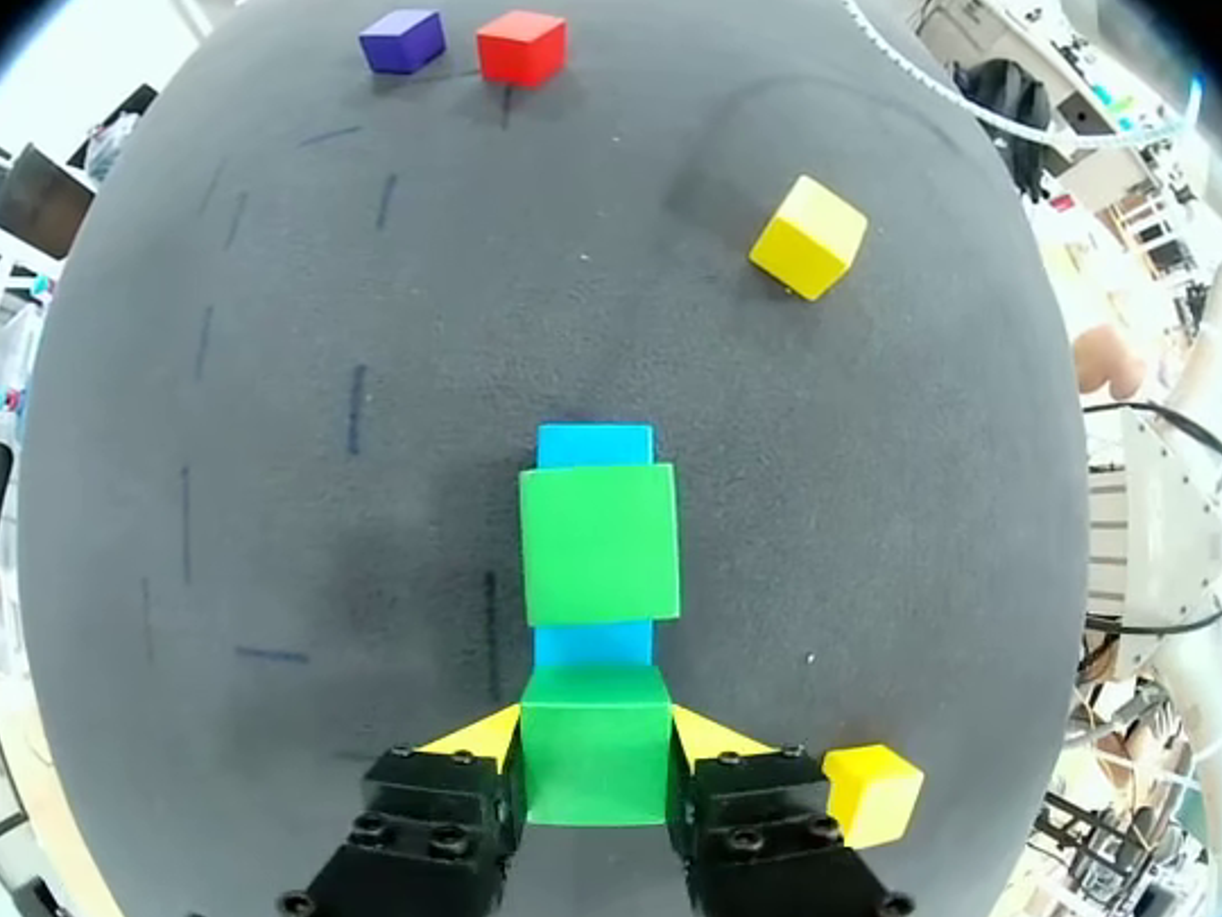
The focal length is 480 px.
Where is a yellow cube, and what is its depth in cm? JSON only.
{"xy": [806, 247], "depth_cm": 12.9}
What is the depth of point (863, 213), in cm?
15.7
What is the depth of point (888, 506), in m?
0.156
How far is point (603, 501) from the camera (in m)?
0.090
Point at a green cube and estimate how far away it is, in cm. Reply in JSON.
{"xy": [600, 526], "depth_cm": 8.9}
